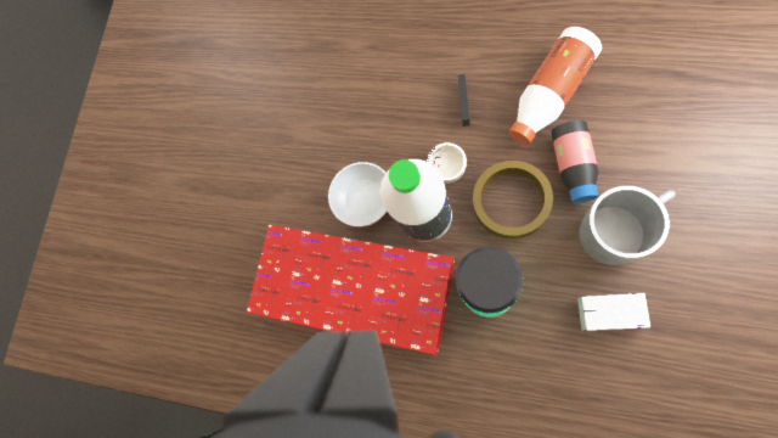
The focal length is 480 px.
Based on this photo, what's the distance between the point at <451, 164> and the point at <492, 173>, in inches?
2.4

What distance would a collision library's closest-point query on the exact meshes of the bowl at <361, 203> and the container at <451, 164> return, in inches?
2.0

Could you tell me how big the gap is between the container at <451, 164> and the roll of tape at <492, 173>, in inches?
0.9

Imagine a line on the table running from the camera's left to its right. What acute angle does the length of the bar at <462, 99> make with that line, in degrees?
87

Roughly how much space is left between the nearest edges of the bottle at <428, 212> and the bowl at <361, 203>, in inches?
0.3

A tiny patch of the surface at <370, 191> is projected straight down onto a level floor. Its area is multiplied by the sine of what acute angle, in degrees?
90

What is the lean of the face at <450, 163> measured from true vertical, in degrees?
90

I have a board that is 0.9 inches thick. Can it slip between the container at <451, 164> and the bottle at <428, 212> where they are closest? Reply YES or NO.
NO

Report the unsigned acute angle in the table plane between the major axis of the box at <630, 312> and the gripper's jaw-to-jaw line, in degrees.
1

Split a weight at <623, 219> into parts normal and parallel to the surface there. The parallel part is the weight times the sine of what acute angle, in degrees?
0

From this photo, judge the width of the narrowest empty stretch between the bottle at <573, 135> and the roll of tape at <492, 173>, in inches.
0.6

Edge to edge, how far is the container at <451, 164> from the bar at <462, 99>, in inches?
1.3

